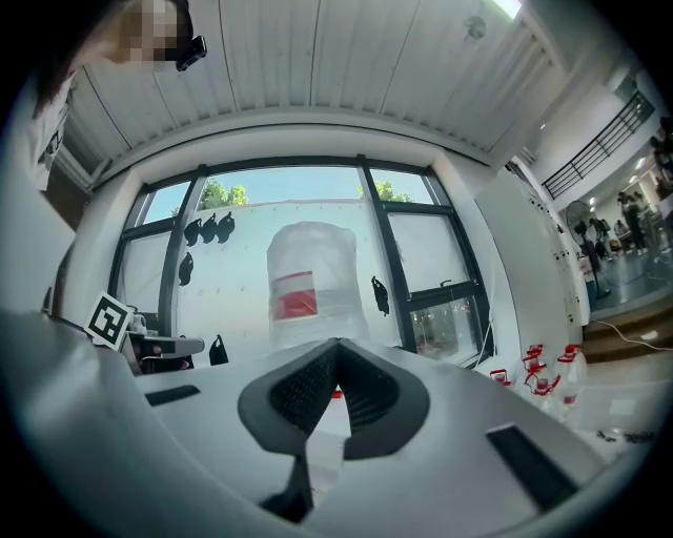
Distance of pixel (410, 275) from the lens? In cm, please. Use a full sentence. The z-distance from the camera to pixel (410, 275) is 115.2cm.
Find the depth of pixel (395, 205). In cm, please. Use a full sentence. Measured from the camera, pixel (395, 205) is 137.0cm away.
Distance of pixel (263, 308) from the lens? In cm, please. Use a full sentence. Pixel (263, 308) appears at a camera distance of 98.1cm.
Relative to the camera, is the bottle at (310, 289) farther off than pixel (331, 170)? Reply YES or NO. NO.
depth of pixel (349, 160)
In cm, please. Use a full sentence. Pixel (349, 160) lies at roughly 156.4cm from the camera.
From the camera, how far is pixel (299, 289)? In cm, please. Use a full sentence. Looking through the camera, pixel (299, 289) is about 35.0cm away.
What is the distance between the camera and pixel (309, 323)? In cm, please. Use a full sentence. From the lens, pixel (309, 323) is about 32.0cm away.
